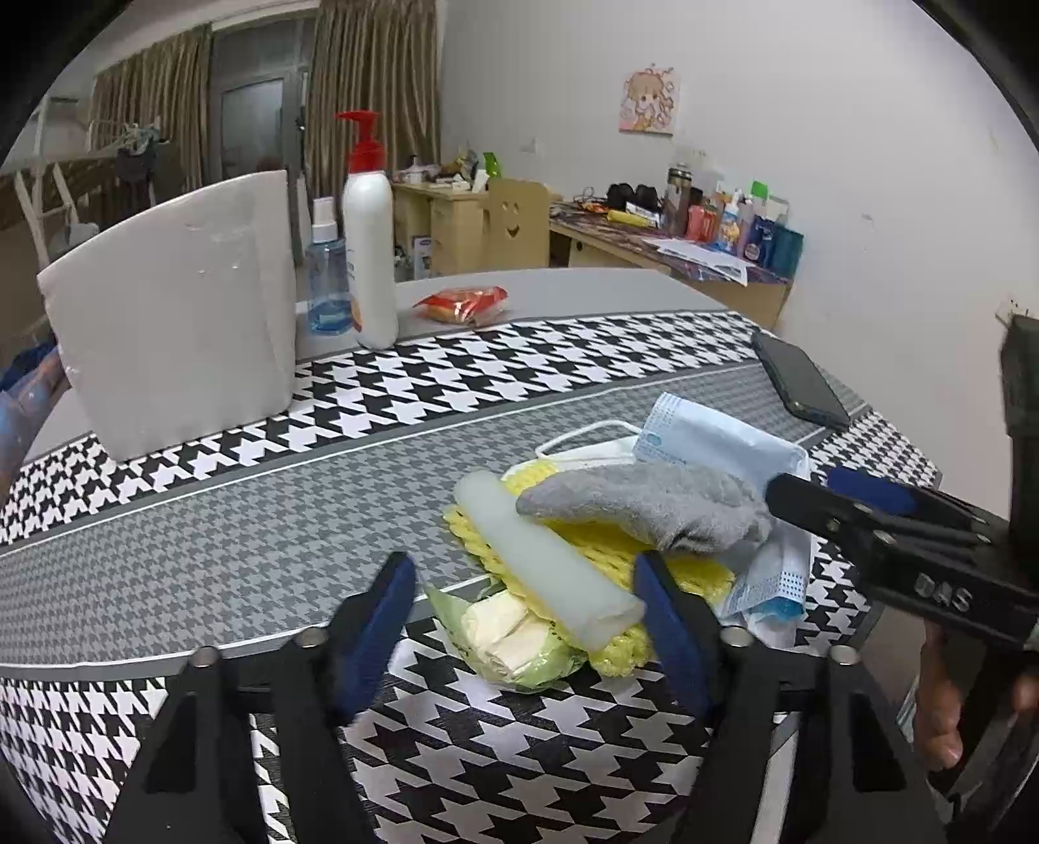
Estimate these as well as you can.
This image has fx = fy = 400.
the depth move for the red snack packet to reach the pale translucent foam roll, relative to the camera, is closer
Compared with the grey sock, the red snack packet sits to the left in the photo.
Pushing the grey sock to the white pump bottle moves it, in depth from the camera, farther
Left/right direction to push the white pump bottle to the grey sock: right.
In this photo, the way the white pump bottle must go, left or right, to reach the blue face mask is right.
